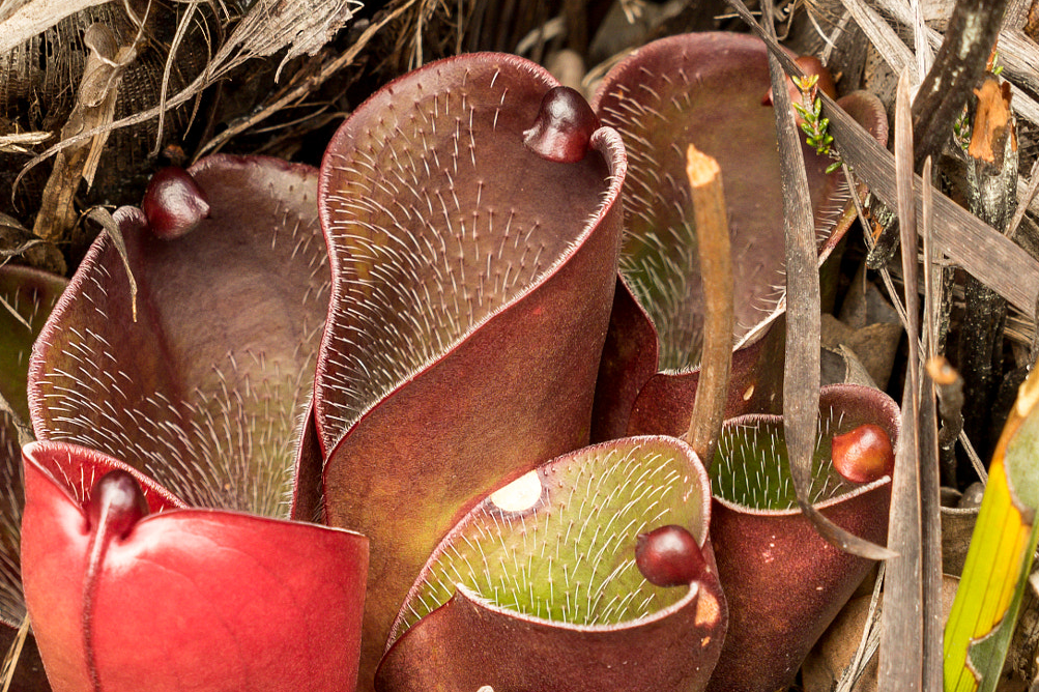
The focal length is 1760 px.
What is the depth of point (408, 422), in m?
0.309
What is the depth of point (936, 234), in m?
0.313
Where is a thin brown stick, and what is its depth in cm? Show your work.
Location: (712, 300)
Opposite edges: (698, 148), (708, 458)
Apparent span = sqrt((708 - 698)^2 + (458 - 148)^2) = 310 px
Actual span: about 4.9 cm
Depth = focal length * actual span / apparent span = 1760 * 4.9 / 310 = 27.8 cm
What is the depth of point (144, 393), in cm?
33.9
